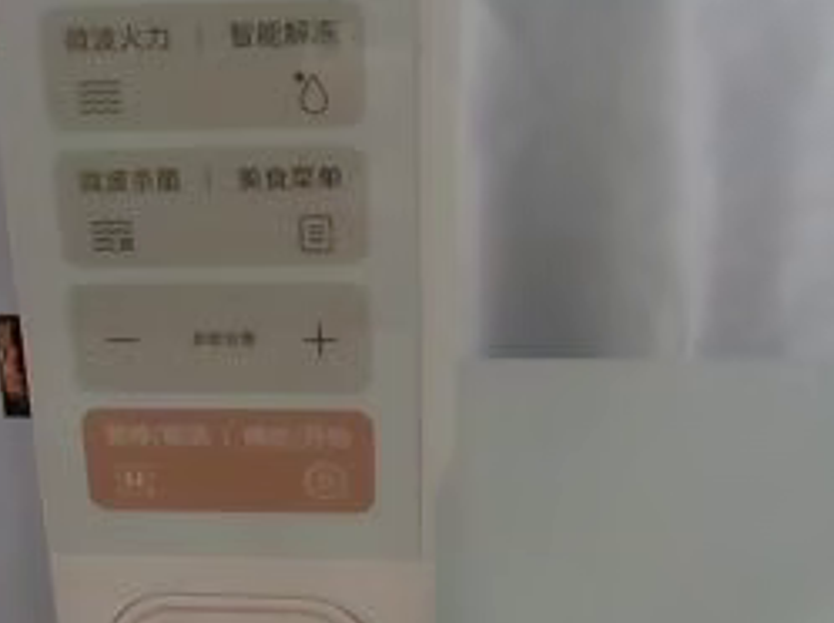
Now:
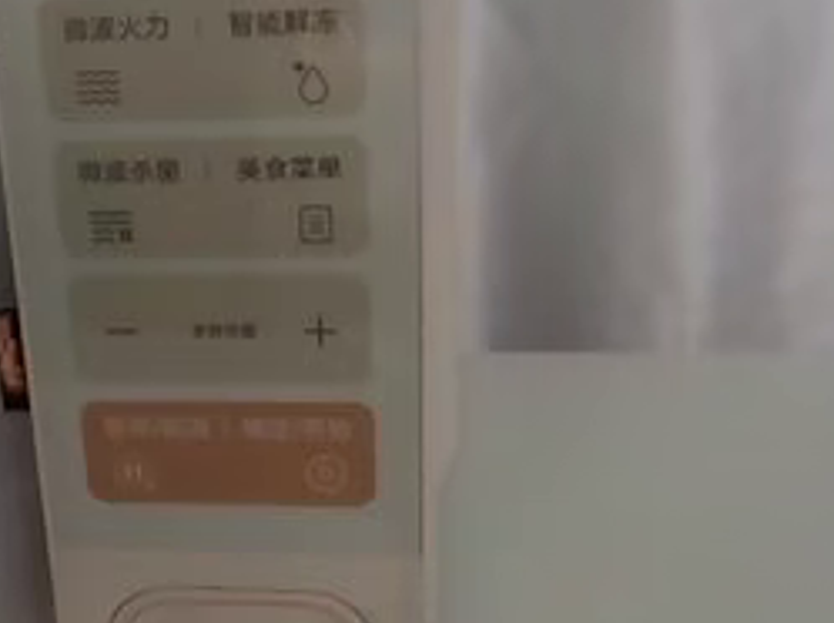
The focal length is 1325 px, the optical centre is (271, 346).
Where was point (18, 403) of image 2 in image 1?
[19, 410]
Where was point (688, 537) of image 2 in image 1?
[686, 543]
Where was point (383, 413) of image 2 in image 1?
[382, 421]
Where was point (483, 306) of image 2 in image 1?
[482, 312]
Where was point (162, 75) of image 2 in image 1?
[163, 85]
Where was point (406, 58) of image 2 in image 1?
[406, 68]
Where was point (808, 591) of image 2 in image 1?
[806, 597]
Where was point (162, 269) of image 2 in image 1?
[163, 277]
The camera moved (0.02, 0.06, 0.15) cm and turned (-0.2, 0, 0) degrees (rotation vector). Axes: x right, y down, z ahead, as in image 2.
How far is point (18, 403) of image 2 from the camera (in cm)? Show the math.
Match in image 1: (19, 410)
Lens distortion: small
With the camera's turn undone = (19, 410) rotated by (0.2, 0, 0) degrees = (19, 405)
Parallax in y = 405 - 403 = 2 px, too small to triangulate
Estimated depth ~ 28.5 cm
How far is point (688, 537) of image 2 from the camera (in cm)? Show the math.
Match in image 1: (686, 543)
Lens distortion: small
With the camera's turn undone = (686, 543) rotated by (0.2, 0, 0) degrees = (686, 538)
Parallax in x = 686 - 688 = -2 px, too small to triangulate
Estimated depth ~ 39.6 cm
